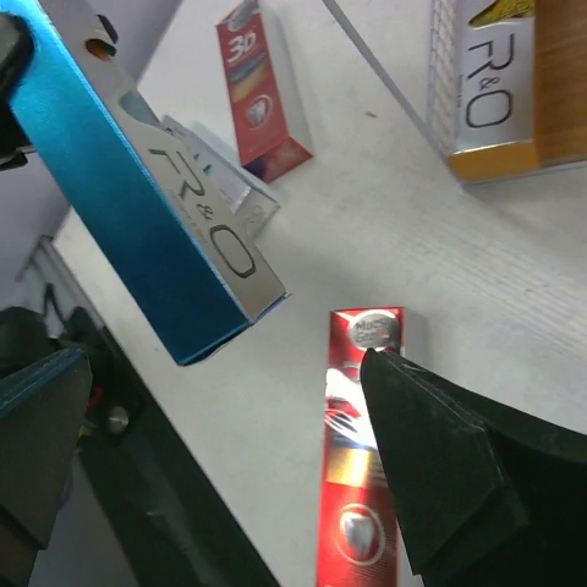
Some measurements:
Operator: If someone slid the smaller red carton at pixel [272, 131] over to the red toothpaste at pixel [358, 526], would it travel up or down in the frame?
Robot: Down
Operator: Which sideways move, left or right, gets the gripper away from the red toothpaste?
Robot: Left
Operator: Seen in this image, does the smaller red carton at pixel [272, 131] lie left or right of the gripper?
Robot: Right
